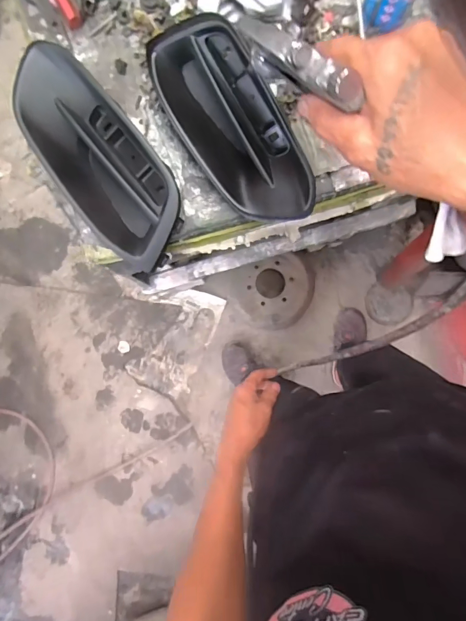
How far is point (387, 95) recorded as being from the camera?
21.9cm

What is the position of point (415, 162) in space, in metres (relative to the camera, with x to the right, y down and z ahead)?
(0.107, -0.087, 0.228)

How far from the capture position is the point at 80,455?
54.36 inches

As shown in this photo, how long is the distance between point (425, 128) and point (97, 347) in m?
1.29

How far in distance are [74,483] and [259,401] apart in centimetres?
113.7

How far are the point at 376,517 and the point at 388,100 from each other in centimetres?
26.5

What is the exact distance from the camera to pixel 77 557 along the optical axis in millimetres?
1384

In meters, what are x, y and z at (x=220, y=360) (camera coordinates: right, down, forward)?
(-0.041, 0.173, 1.330)

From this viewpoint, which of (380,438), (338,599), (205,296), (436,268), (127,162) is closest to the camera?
(338,599)

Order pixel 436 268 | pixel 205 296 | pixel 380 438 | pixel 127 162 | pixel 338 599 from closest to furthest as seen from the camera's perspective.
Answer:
1. pixel 338 599
2. pixel 380 438
3. pixel 127 162
4. pixel 436 268
5. pixel 205 296

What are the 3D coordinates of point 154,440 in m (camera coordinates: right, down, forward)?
(-0.279, 0.459, 1.365)

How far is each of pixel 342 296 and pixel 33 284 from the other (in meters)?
1.07

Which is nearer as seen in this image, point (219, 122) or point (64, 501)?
point (219, 122)

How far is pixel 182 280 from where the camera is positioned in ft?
2.91

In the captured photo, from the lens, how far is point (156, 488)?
4.519ft

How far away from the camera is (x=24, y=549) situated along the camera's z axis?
138.6cm

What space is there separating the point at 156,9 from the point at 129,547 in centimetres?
154.9

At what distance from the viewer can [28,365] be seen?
1.37 m

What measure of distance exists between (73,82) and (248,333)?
89.1 cm

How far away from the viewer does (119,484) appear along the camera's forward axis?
1372 mm

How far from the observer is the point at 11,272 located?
134.9 centimetres

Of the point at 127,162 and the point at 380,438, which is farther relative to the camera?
the point at 127,162
